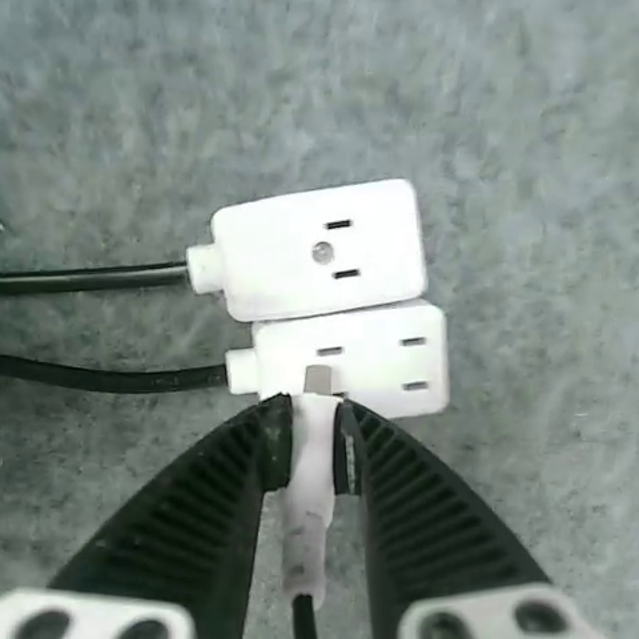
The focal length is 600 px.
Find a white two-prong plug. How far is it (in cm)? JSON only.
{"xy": [306, 486], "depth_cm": 12.6}
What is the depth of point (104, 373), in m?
0.153
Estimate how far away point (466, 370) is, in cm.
18.4
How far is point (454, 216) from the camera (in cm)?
17.4
